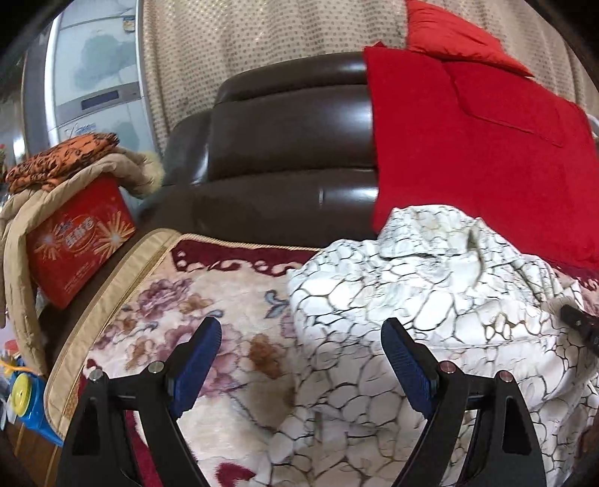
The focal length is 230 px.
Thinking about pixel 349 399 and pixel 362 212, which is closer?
pixel 349 399

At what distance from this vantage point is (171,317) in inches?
12.41

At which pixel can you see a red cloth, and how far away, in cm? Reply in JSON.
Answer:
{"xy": [479, 157], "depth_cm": 36.5}

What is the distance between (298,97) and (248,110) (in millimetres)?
149

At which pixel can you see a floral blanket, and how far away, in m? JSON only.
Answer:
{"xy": [209, 300], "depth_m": 0.340}

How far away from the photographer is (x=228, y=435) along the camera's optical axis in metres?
0.149

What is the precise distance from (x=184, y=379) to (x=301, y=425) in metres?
0.120

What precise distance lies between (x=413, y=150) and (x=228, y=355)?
50.2cm

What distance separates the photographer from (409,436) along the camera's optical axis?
113 mm

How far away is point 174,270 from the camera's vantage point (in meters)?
0.429

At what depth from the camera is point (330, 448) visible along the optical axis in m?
0.122

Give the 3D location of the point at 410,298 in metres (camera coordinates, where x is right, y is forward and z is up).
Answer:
(0.124, 0.232, -0.045)

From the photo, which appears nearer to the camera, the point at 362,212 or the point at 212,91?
the point at 362,212

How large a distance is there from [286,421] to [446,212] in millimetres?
426

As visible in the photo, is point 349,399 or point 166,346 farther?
point 166,346

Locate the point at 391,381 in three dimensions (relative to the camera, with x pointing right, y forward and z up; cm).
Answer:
(7.3, 15.2, -9.7)

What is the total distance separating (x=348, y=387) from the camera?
0.532 ft

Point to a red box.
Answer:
(74, 240)

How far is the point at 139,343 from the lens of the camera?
10.56 inches

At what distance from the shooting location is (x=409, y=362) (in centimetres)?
7.6
